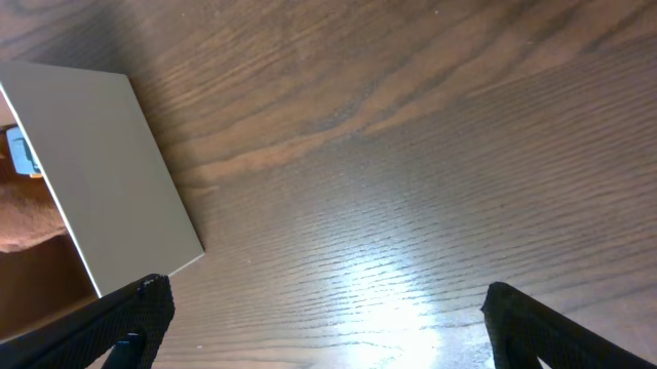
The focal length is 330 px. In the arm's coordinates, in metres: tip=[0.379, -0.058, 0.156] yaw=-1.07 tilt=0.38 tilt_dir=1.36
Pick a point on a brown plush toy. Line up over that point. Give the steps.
Brown plush toy: at (31, 218)
Going straight down, the gripper lands at: (391, 190)
Offset right in the image ≈ -0.316 m
Offset up in the image ≈ -0.037 m
Image right, in the arm's axes = (cos(yaw), sin(yaw)) = (cos(-1.07), sin(-1.07)) = (0.480, -0.877)
Image up, in the arm's axes = (-sin(yaw), cos(yaw)) = (0.877, 0.480)
Move = offset right × image right + offset up × image up = -0.316 × (0.480, -0.877) + (-0.037) × (0.877, 0.480) = (-0.184, 0.259) m
New position = tip + move = (0.379, -0.058) + (-0.184, 0.259) = (0.195, 0.201) m
Distance to move = √((-0.184)² + 0.259²) = 0.318 m
Already lined up (within 0.02 m)? 0.318 ≥ 0.02, so no
